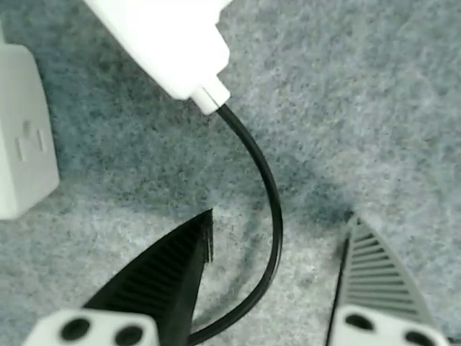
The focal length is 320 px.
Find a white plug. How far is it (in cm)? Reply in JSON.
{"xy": [29, 176], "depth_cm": 9.8}
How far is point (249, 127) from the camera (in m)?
0.108
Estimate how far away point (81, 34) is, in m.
0.100
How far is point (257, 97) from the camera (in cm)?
10.4
